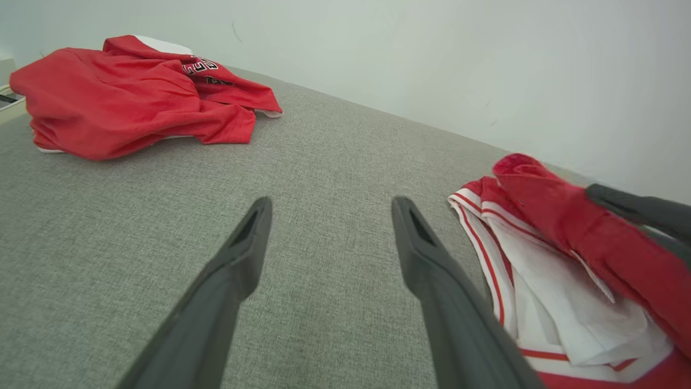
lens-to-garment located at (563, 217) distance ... 8.4 in
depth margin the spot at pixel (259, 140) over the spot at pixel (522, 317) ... 3.1 in
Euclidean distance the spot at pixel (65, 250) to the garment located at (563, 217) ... 12.4 in
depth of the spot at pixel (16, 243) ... 6.1 in
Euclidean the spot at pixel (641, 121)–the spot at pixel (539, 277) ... 26.4 in
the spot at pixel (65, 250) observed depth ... 6.4 in
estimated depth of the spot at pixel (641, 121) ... 24.8 in
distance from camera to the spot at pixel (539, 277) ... 8.5 in
